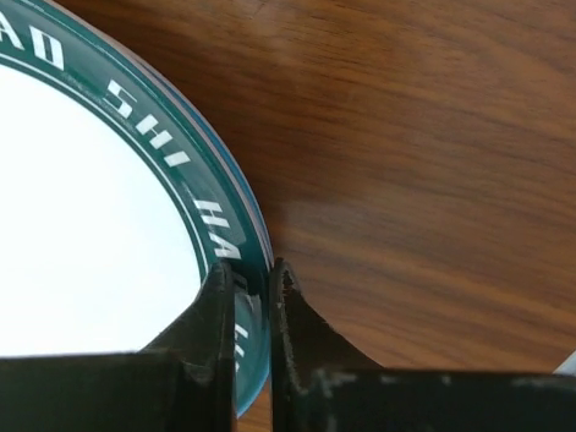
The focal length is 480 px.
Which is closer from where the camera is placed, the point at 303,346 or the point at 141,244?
the point at 303,346

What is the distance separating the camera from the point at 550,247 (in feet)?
0.586

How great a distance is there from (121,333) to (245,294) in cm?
7.1

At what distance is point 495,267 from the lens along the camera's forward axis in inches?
7.28

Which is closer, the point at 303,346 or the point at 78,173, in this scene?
the point at 303,346

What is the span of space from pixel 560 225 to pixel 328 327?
121 mm

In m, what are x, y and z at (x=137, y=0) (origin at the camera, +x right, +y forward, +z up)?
(-0.045, 0.140, 0.064)

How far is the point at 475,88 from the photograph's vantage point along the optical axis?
149 mm

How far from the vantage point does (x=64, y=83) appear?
0.126 m

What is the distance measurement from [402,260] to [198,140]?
98mm

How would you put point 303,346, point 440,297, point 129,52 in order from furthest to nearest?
point 440,297 → point 129,52 → point 303,346

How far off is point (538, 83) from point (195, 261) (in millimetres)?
119

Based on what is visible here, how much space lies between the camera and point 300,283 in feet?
0.644

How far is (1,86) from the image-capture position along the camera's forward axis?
131mm

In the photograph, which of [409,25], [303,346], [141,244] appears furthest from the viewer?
[141,244]

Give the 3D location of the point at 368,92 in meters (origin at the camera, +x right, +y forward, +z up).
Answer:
(0.025, 0.151, 0.038)

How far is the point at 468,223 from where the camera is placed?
175 millimetres

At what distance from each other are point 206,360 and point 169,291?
0.100 meters

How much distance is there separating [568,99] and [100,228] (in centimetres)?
15.3

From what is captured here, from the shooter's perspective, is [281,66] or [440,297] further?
[440,297]

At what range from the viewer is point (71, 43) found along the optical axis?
114 millimetres

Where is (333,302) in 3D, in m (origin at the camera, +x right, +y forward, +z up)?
(0.018, 0.200, -0.036)

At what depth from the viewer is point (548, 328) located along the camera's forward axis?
20.0cm
